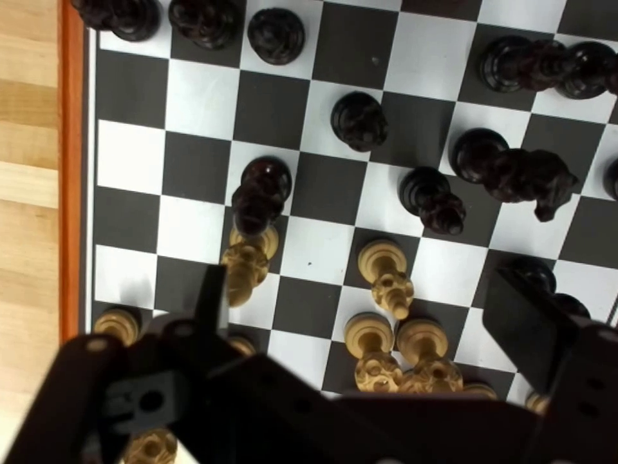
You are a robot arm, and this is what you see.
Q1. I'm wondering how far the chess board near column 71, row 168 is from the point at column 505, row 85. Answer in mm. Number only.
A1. 253

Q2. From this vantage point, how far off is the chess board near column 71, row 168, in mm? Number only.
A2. 285

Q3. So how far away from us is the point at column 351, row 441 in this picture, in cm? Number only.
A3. 7.4

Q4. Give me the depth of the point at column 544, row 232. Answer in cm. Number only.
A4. 28.5

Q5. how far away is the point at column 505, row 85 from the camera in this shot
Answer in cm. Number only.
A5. 25.0

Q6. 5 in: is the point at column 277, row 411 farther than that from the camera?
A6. Nope

